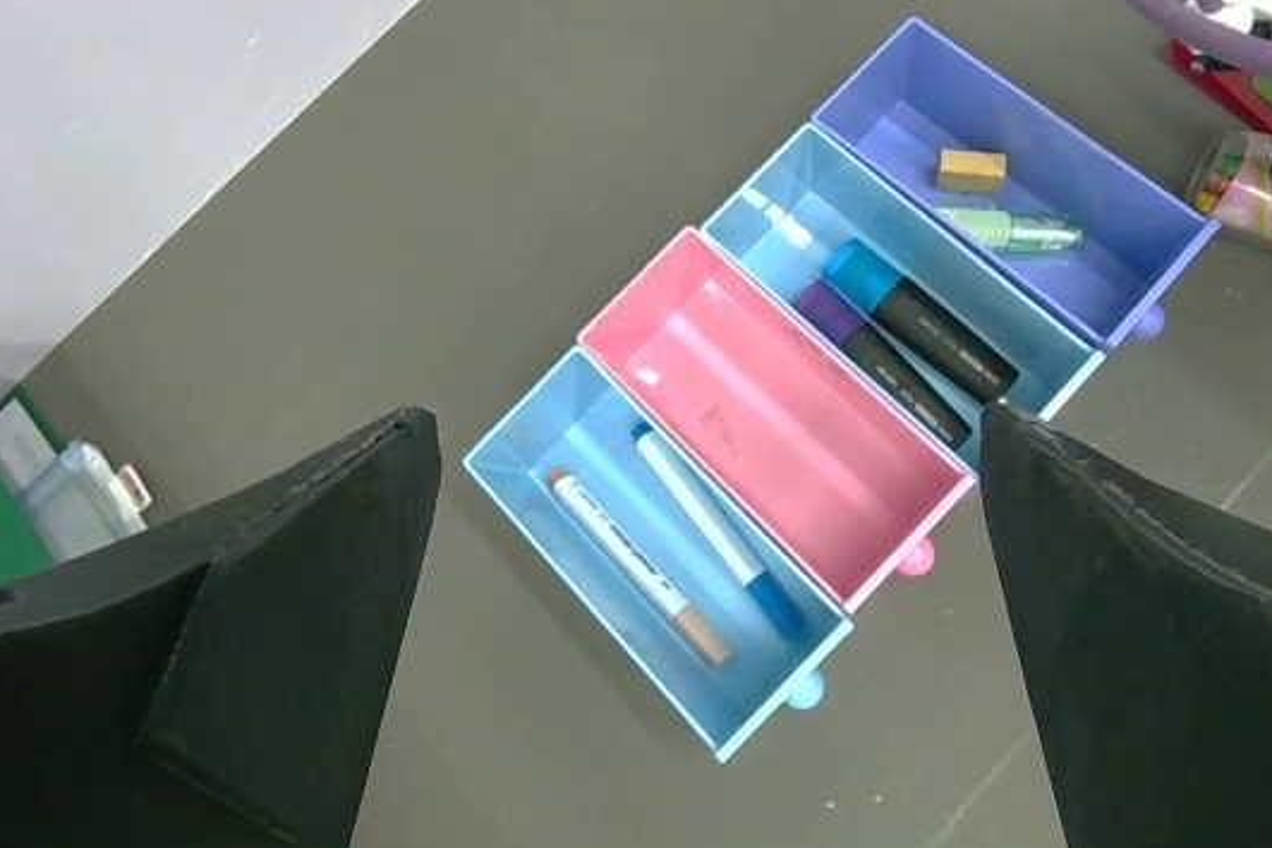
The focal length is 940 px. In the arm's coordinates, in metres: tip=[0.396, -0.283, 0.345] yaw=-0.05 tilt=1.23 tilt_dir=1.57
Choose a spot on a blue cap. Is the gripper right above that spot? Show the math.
Blue cap: pixel (858, 271)
Where the gripper would land: (804, 565)
Offset right in the picture ≈ 0.031 m
Offset up in the picture ≈ 0.145 m
Picture right, in the arm's axes = (cos(yaw), sin(yaw)) = (cos(-0.05), sin(-0.05)) = (0.999, -0.050)
Picture up, in the arm's axes = (-sin(yaw), cos(yaw)) = (0.050, 0.999)
Move = offset right × picture right + offset up × picture up = 0.031 × (0.999, -0.050) + 0.145 × (0.050, 0.999) = (0.038, 0.143) m
New position = tip + move = (0.396, -0.283) + (0.038, 0.143) = (0.434, -0.140) m
Length of the move = √(0.038² + 0.143²) = 0.148 m
Lined up (within 0.02 m)? 0.148 ≥ 0.02, so no
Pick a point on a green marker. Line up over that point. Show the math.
Green marker: pixel (1007, 233)
Where the gripper would land: (804, 565)
Offset right in the picture ≈ 0.104 m
Offset up in the picture ≈ 0.161 m
Picture right, in the arm's axes = (cos(yaw), sin(yaw)) = (cos(-0.05), sin(-0.05)) = (0.999, -0.050)
Picture up, in the arm's axes = (-sin(yaw), cos(yaw)) = (0.050, 0.999)
Move = offset right × picture right + offset up × picture up = 0.104 × (0.999, -0.050) + 0.161 × (0.050, 0.999) = (0.112, 0.156) m
New position = tip + move = (0.396, -0.283) + (0.112, 0.156) = (0.508, -0.127) m
Length of the move = √(0.112² + 0.156²) = 0.192 m
Lined up before moving (within 0.02 m)? 0.192 ≥ 0.02, so no
